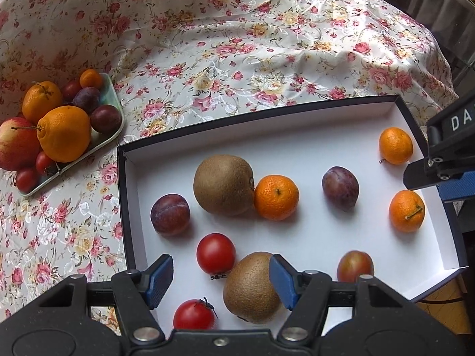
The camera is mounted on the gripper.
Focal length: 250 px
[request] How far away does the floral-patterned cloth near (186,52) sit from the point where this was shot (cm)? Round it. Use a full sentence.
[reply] The range from the camera to the floral-patterned cloth near (186,52) is 33 cm.
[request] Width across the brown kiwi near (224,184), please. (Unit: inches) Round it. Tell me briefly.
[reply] The width of the brown kiwi near (224,184) is 2 in.
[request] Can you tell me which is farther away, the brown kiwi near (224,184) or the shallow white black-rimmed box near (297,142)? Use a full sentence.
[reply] Between the brown kiwi near (224,184) and the shallow white black-rimmed box near (297,142), the object deeper in the scene is the shallow white black-rimmed box.
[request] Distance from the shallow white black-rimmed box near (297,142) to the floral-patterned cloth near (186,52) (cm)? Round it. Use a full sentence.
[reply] From the floral-patterned cloth near (186,52) to the shallow white black-rimmed box near (297,142) it is 22 cm.
